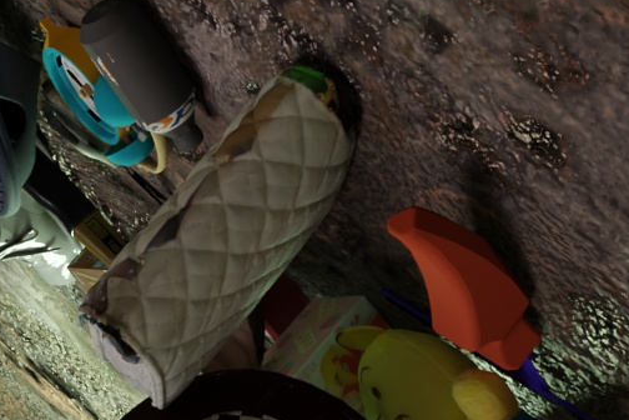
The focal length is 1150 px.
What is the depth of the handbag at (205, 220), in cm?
66.9
